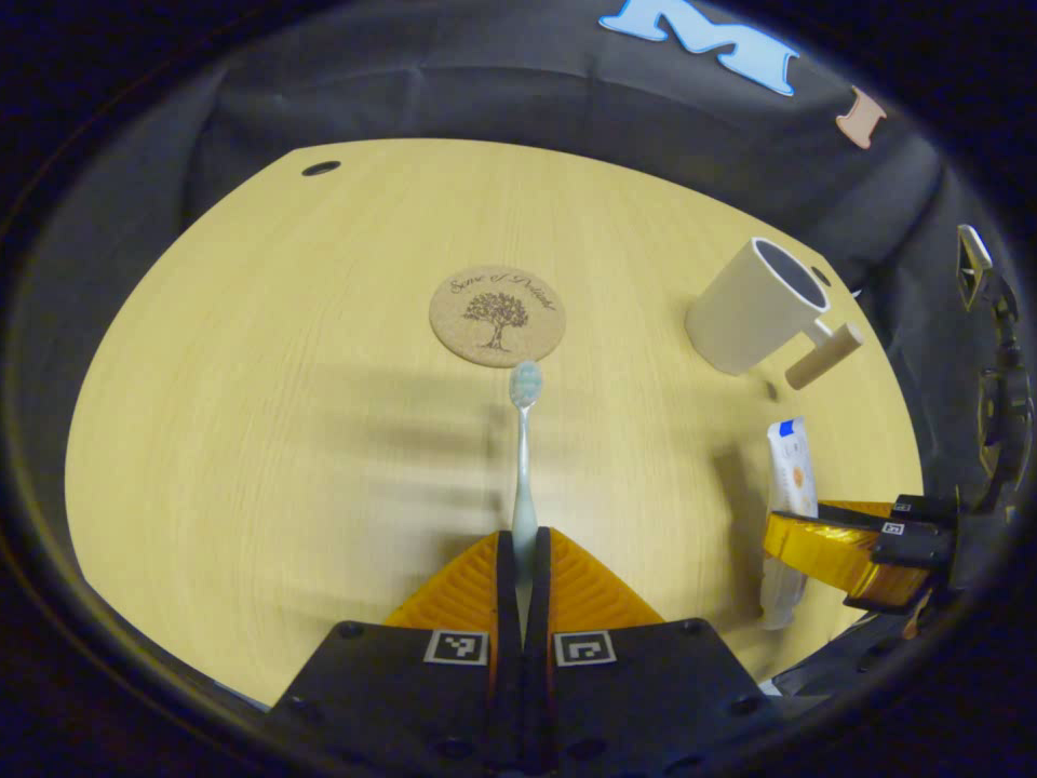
Do you know how wide the round cork coaster at <497, 317> is (inches)? It's about 4.0 inches across.
